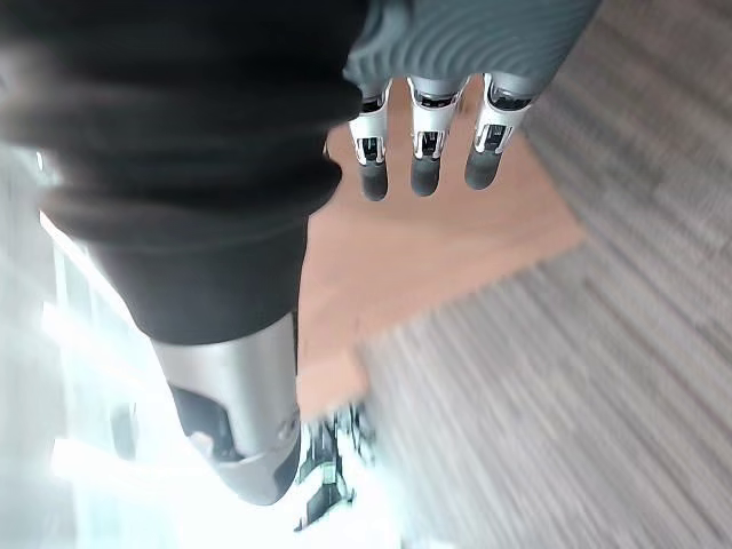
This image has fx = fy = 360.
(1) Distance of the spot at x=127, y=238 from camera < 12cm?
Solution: yes
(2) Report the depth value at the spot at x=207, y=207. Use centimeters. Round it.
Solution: ~7cm
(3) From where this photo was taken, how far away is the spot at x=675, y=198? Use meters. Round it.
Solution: ~0.67m
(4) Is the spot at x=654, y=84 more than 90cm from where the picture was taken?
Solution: no
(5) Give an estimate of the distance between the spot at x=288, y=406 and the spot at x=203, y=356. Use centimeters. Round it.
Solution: ~5cm
